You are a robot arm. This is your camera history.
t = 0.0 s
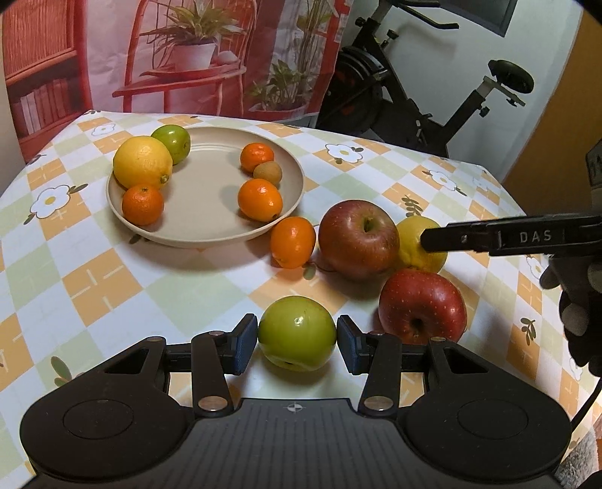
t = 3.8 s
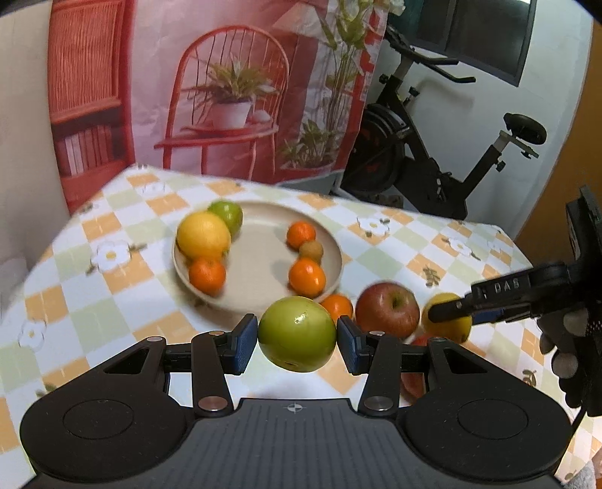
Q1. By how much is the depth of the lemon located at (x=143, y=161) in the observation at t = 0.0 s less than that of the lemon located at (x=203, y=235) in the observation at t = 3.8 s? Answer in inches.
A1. 2.7 inches.

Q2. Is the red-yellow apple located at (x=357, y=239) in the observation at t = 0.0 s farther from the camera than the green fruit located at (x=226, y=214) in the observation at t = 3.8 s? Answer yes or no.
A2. No.

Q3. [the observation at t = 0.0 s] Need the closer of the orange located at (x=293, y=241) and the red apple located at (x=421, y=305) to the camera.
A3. The red apple.

